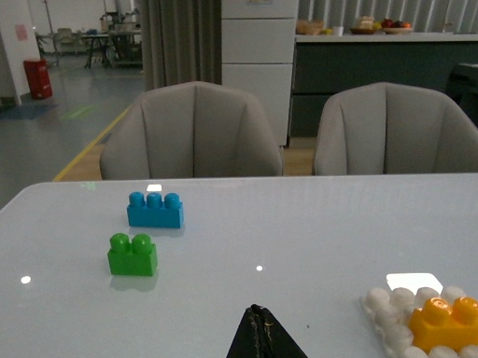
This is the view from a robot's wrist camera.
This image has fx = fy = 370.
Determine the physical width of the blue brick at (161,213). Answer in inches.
2.4
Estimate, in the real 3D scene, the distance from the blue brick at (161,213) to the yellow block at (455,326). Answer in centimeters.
45.2
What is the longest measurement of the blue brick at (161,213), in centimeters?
9.8
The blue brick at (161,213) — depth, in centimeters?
64.9
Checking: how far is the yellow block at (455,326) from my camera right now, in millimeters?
381
